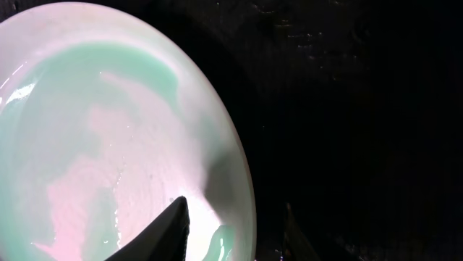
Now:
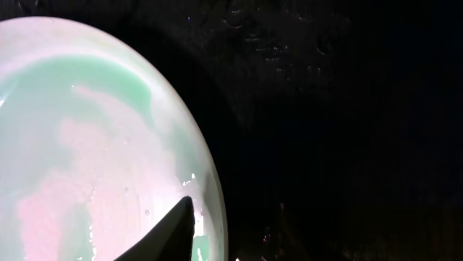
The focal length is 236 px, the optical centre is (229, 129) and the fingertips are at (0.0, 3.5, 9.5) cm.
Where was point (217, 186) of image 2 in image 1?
[246, 174]
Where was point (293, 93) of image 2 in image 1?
[326, 81]
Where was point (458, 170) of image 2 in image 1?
out of view
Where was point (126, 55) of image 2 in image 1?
[155, 40]
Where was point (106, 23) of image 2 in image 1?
[134, 8]
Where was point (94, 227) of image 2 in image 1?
[119, 212]
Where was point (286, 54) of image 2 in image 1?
[319, 40]
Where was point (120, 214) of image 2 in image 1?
[145, 201]
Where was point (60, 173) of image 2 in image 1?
[87, 158]
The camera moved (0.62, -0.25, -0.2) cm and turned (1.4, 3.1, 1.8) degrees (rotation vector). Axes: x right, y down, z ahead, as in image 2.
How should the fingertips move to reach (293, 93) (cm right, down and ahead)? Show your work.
Same point in image 1: (326, 81)
Lens distortion: small
Corrected for the turn = (326, 81) rotated by (-1.4, -3.1, -1.8) degrees = (310, 85)
Disparity in x = 310 - 293 = 17 px
Pixels from centre = 310 - 229 = 81 px
Depth = (focal length × move right - pixels from centre × move ahead) / disparity = (236 × 0.62 - 81 × (-0.2)) / 17 = (146.32 - (-16.2)) / 17 = 162.52 / 17 = 9.6 cm
Right of the camera = (x - centre x) × depth / focal length = (293 - 229) × 9.6 / 236 = 2.6 cm
Down from the camera = (y - centre y) × depth / focal length = (93 - 129) × 9.6 / 236 = -1.5 cm
Offset = (right, down, depth) - fingertips = (2.6, -1.5, 9.6) - (0.0, 3.5, 9.5) = (2.6, -5.0, 0.1) cm
Between the fingers? no
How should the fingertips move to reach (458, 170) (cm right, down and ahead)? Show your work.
Same point in image 1: out of view, so can't triangulate
Depth ≈ 8.8 cm
Right of the camera = (x - centre x) × depth / focal length = (458 - 229) × 8.8 / 236 = 8.5 cm
Down from the camera = (y - centre y) × depth / focal length = (170 - 129) × 8.8 / 236 = 1.5 cm
Offset = (right, down, depth) - fingertips = (8.5, 1.5, 8.8) - (0.0, 3.5, 9.5) = (8.5, -2.0, -0.7) cm
Between the fingers? no
